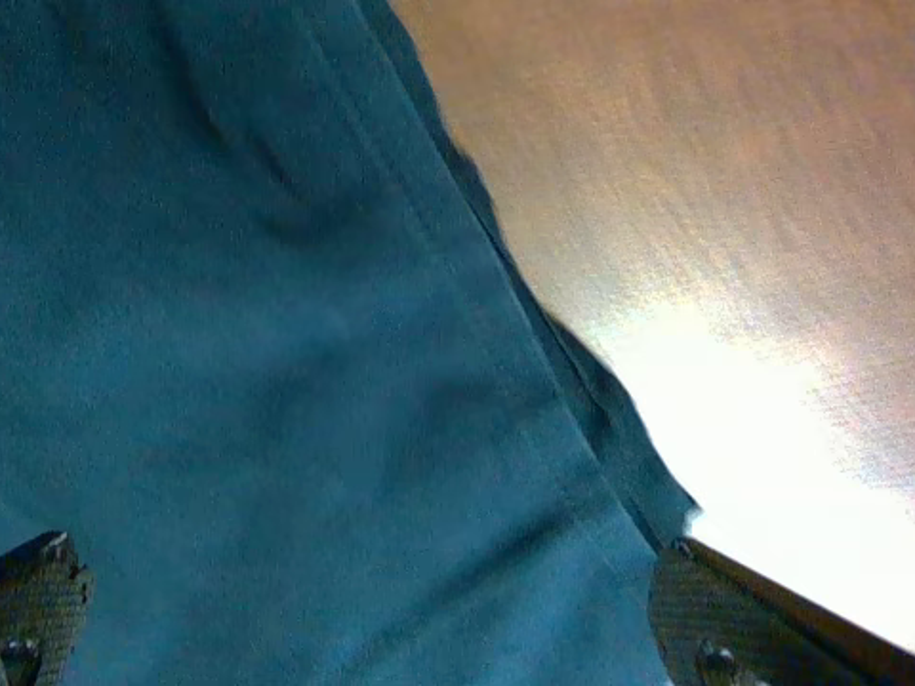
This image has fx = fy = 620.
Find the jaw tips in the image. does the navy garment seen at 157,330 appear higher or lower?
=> higher
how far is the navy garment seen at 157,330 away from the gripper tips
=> approx 102 mm
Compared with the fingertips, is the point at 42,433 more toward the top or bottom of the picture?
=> top
